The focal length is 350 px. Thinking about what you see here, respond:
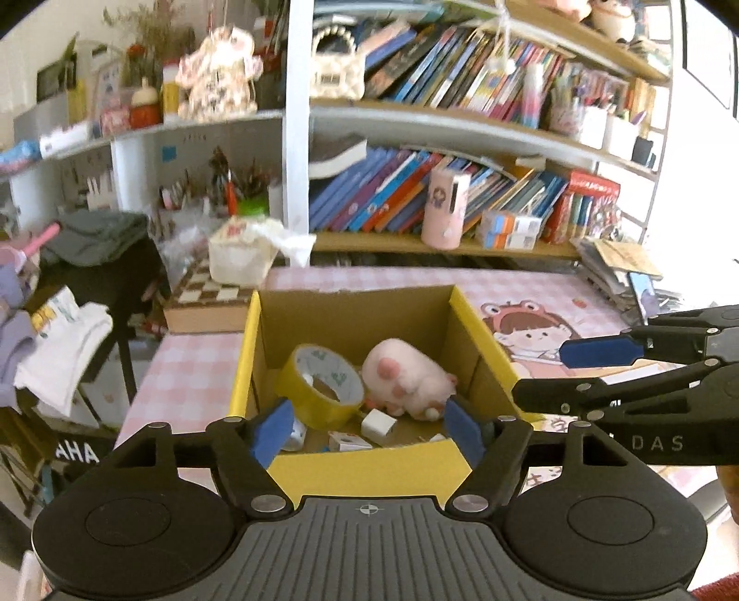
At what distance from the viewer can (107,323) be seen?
0.435 m

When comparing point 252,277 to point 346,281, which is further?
point 346,281

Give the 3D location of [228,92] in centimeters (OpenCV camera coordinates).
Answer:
(-24.9, -39.6, 46.7)

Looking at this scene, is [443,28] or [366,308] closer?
[366,308]

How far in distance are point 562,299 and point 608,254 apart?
0.174m

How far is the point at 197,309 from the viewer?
46.0cm

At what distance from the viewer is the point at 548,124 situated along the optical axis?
0.640 metres

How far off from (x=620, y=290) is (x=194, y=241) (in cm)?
89.2

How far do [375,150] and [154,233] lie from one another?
566 millimetres

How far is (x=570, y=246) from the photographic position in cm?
82.8

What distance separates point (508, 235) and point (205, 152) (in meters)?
0.792

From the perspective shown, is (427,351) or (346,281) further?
(346,281)

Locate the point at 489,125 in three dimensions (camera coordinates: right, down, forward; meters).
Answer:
(0.238, -0.393, 0.588)

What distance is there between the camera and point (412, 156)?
2.205ft

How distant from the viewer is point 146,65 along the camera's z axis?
1.639 ft

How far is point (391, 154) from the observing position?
0.666 metres

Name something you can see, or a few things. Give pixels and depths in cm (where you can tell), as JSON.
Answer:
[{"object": "tape roll", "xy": [324, 389]}, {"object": "pink checked table", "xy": [185, 370], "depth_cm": 41.5}]

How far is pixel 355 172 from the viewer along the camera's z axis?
0.679m
